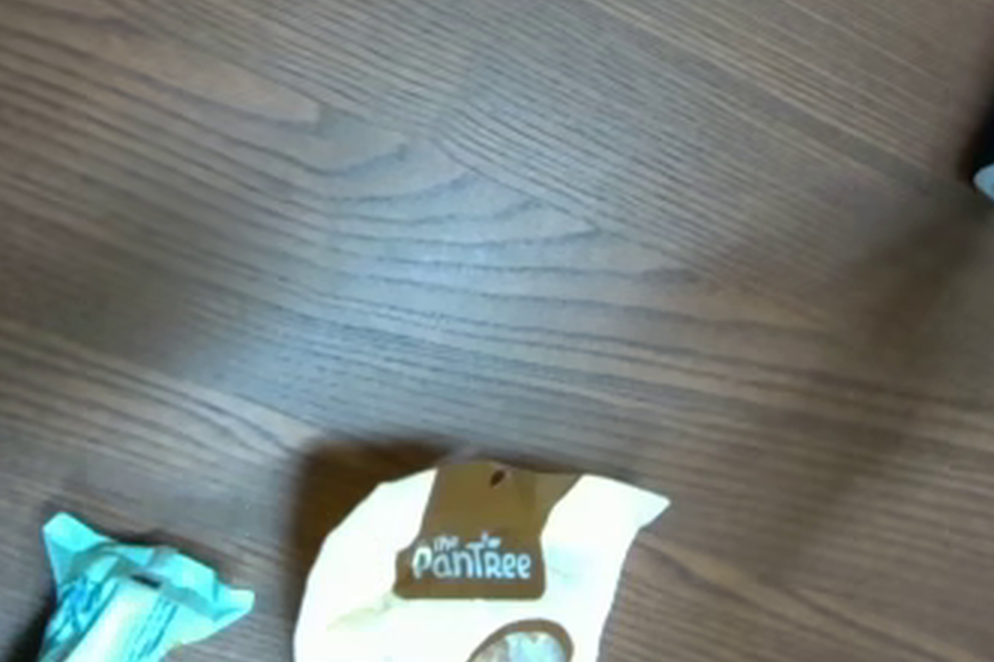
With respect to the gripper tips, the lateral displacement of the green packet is 11.6 centimetres left.
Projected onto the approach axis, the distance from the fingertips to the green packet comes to 18.4 centimetres.
